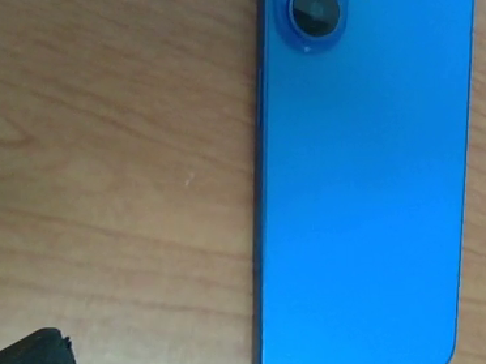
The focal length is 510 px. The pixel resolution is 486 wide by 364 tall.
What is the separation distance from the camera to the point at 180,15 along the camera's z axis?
0.14 meters

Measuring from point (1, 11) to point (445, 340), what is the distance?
6.37 inches

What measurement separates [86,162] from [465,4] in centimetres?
12.3

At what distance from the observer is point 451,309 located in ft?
0.55

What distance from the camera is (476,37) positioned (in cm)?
16.6

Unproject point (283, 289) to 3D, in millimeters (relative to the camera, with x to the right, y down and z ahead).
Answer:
(12, 31, 147)

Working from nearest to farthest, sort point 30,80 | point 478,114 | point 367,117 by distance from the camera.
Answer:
point 30,80 < point 367,117 < point 478,114

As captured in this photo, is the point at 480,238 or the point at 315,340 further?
the point at 480,238

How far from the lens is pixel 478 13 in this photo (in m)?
0.17

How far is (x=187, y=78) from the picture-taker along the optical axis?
0.458 ft

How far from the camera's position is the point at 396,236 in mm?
157

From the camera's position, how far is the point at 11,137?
12.9 centimetres

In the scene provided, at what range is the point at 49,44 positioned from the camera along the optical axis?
129 millimetres

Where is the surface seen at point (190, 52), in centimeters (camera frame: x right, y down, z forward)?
(-1.4, -3.5, 13.9)

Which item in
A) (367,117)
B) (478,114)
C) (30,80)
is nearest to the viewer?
(30,80)

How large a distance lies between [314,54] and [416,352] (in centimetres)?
10.2

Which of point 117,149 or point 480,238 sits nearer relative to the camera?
point 117,149

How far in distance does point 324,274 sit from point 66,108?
8.4 cm

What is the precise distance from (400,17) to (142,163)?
0.09 m

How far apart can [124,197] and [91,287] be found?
0.03 m

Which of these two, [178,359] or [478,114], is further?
[478,114]

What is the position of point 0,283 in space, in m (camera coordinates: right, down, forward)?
(-0.059, 0.025, 0.132)

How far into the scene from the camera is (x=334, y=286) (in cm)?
15.2
